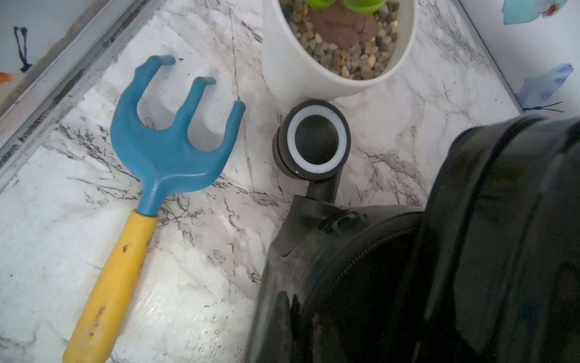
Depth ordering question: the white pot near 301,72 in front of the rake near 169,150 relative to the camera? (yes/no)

yes

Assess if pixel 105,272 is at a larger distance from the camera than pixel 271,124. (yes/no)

no

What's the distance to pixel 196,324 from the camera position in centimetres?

17.1

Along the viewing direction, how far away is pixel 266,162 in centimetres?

18.2

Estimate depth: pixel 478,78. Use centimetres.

27.0

